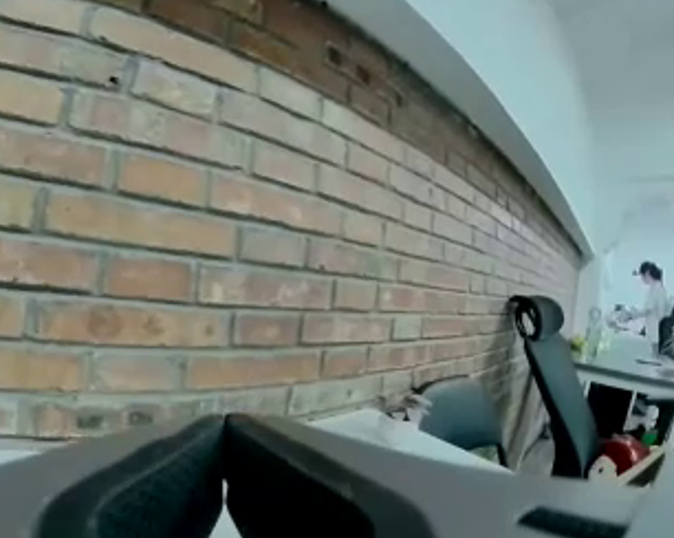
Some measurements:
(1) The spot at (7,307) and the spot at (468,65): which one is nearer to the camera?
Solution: The spot at (7,307)
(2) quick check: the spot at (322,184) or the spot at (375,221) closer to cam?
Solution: The spot at (322,184)
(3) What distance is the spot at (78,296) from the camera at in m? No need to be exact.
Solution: Approx. 0.27 m
